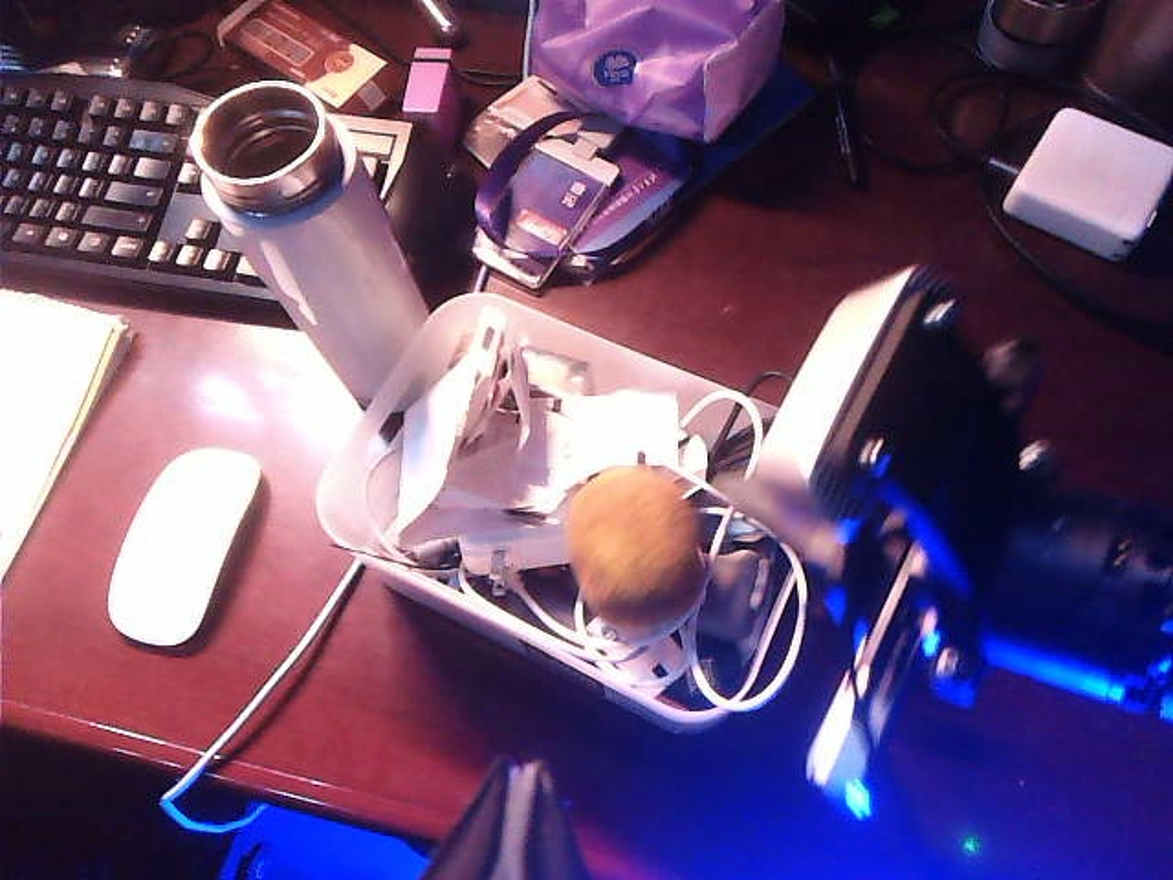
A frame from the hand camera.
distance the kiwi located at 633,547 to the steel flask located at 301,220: 19 centimetres
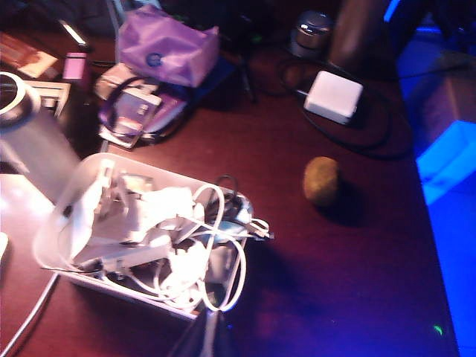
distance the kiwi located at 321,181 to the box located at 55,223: 34 centimetres
